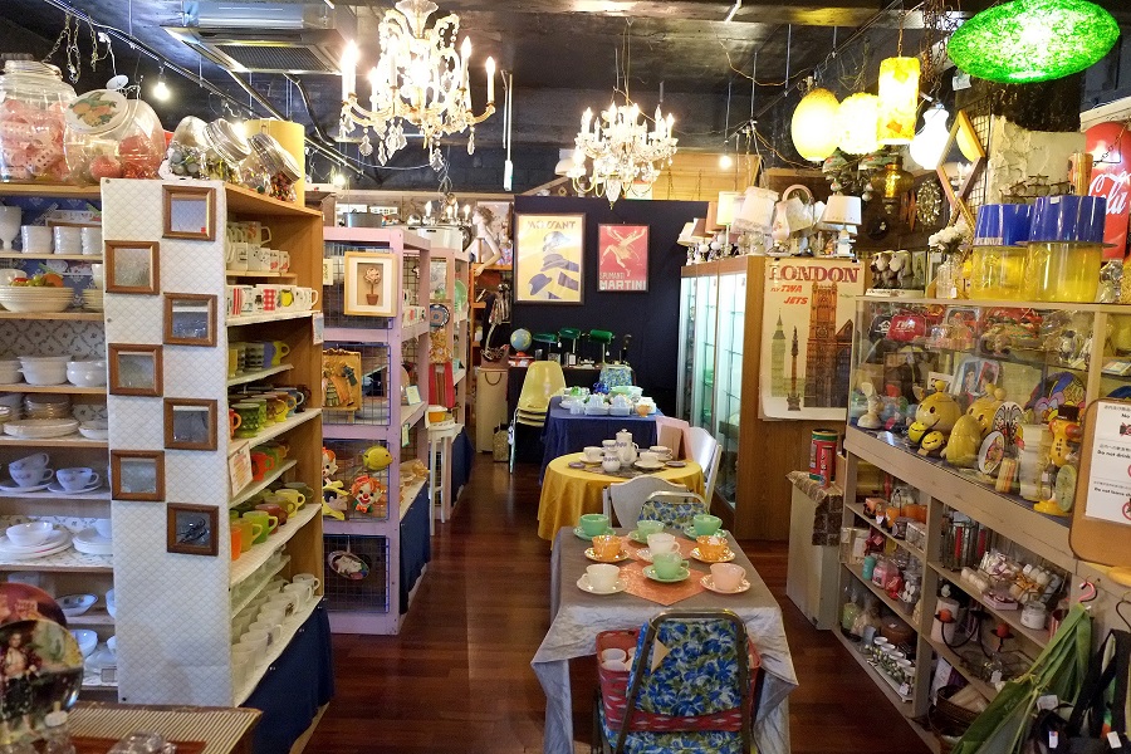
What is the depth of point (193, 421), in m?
2.221
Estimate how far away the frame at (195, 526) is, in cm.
214.5
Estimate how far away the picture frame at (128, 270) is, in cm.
207.8
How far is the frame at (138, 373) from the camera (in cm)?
210.3
